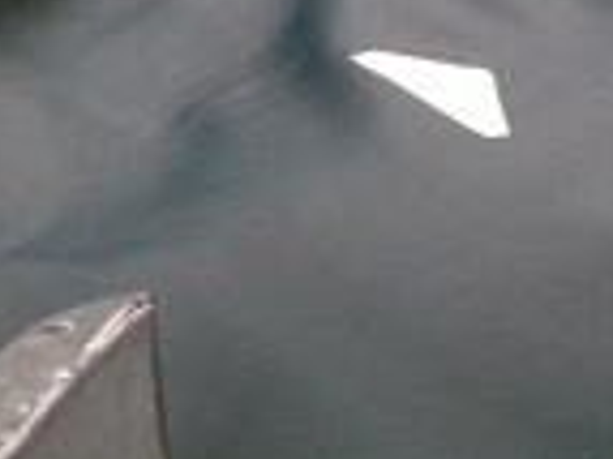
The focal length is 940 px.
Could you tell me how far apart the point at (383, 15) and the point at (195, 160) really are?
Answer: 4.7 cm
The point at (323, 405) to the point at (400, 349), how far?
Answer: 1.2 cm
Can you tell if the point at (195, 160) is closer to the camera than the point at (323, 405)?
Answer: no
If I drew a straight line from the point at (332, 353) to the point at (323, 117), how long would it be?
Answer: 4.4 cm
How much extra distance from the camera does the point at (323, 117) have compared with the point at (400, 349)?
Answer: 3.0 cm
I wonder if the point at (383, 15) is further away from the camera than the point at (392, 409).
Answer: yes
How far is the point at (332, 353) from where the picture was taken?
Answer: 11.7 cm
